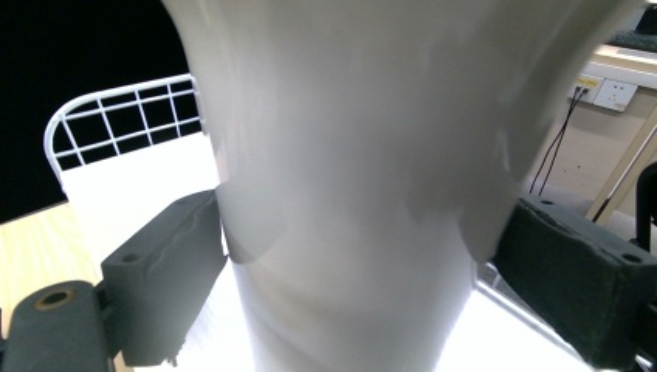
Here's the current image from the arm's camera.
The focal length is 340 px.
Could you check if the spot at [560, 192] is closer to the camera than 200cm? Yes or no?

yes

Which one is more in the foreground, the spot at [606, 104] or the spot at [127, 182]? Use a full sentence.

Of the spot at [606, 104] and the spot at [127, 182], the shallower in depth is the spot at [127, 182].

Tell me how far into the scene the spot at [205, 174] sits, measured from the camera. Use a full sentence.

The depth at the spot at [205, 174] is 24.9cm.

